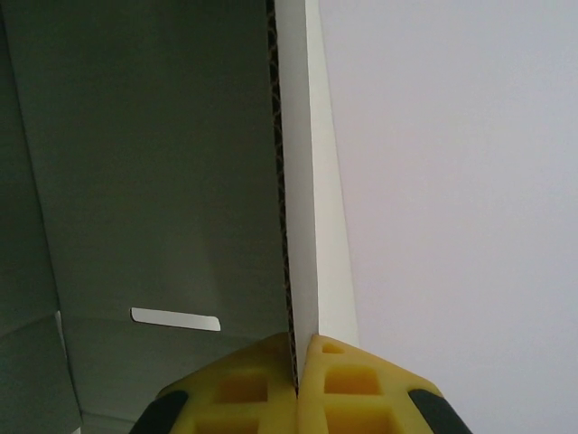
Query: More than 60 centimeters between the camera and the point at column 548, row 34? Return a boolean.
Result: False
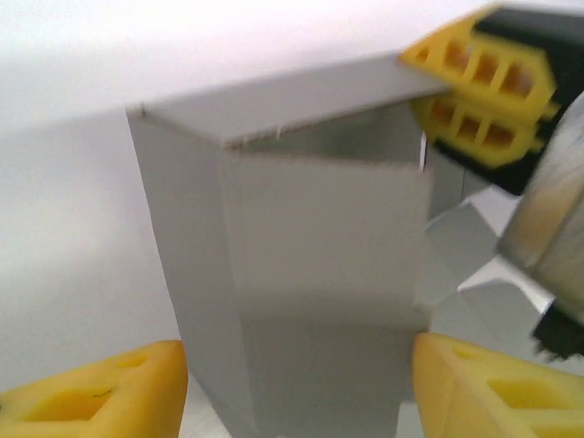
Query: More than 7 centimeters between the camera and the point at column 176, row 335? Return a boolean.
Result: True
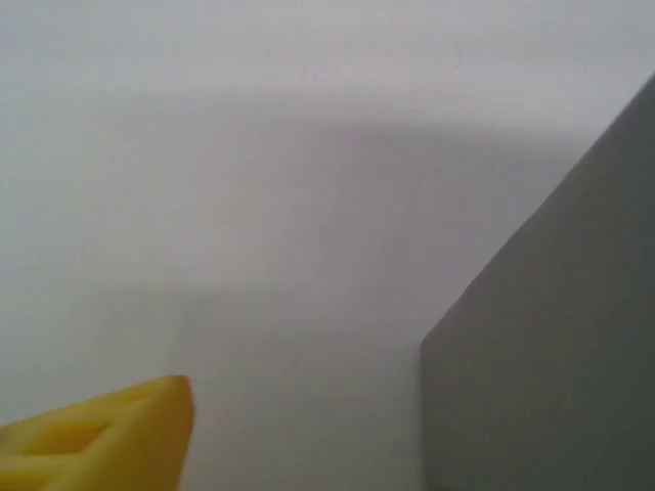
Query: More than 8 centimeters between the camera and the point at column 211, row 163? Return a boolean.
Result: True
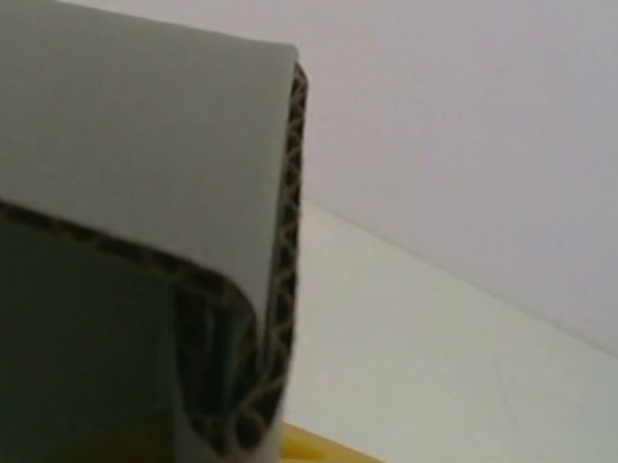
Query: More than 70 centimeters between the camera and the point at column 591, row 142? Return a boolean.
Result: False
